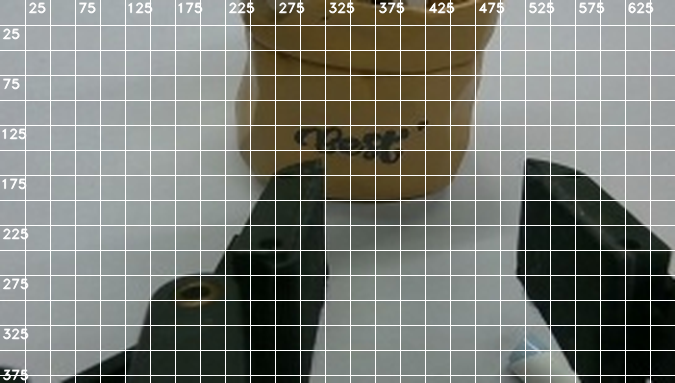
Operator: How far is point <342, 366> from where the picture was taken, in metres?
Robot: ~0.153 m
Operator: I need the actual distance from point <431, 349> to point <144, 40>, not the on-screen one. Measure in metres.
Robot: ~0.195 m
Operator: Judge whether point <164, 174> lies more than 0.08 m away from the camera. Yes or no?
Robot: Yes
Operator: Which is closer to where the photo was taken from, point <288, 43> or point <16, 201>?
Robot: Point <288, 43>
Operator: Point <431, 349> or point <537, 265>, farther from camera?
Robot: Point <431, 349>
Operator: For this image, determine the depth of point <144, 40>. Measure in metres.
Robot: ~0.257 m
